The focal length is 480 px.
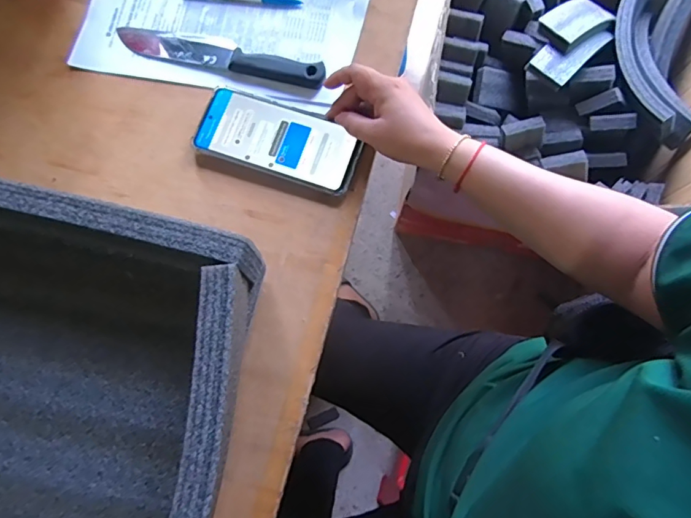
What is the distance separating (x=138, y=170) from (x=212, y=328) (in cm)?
23.6

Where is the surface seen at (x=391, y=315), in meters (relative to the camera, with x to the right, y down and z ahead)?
(0.115, 0.140, 1.195)

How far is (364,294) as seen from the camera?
1.205 meters

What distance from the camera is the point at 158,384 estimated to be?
415 mm

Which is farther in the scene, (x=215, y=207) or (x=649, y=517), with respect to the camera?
(x=215, y=207)

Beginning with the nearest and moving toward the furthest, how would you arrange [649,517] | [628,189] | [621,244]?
1. [649,517]
2. [621,244]
3. [628,189]

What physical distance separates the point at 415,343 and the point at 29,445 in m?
0.420

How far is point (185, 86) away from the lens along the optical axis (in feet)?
1.665

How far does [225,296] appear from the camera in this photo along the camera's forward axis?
0.349 meters

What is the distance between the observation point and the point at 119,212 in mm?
374

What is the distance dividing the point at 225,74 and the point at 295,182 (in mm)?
148

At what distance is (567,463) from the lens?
8.68 inches

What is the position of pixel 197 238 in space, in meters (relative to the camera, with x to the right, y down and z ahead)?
(-0.114, -0.016, 0.365)

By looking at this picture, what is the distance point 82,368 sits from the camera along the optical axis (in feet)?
1.386

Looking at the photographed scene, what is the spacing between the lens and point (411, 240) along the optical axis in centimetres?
125.9

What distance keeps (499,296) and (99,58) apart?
3.316 ft

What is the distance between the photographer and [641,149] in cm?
90.6

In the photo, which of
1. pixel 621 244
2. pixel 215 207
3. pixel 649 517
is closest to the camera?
pixel 649 517

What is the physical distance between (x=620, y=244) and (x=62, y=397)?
48.4cm

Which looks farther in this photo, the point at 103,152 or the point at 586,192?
the point at 103,152

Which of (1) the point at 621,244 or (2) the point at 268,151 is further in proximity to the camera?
(2) the point at 268,151

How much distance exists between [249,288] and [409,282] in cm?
83.5

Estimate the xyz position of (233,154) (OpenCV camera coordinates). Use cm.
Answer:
(-11.4, -10.6, 47.9)
